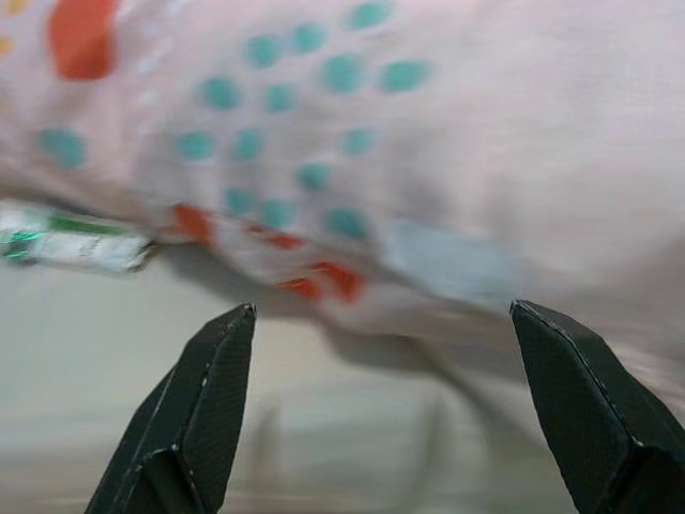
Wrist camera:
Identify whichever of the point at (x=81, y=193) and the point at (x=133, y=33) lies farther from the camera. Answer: I think the point at (x=81, y=193).
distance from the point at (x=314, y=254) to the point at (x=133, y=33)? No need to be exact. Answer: Around 14 cm.
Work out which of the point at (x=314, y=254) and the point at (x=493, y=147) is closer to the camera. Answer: It's the point at (x=493, y=147).
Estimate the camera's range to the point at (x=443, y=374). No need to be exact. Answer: I'd say 22 cm.
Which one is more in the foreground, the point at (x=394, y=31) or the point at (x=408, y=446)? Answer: The point at (x=394, y=31), it seems.
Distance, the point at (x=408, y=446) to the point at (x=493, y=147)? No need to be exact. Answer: The distance is about 16 cm.
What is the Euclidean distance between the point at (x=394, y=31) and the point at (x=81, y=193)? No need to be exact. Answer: About 22 cm.
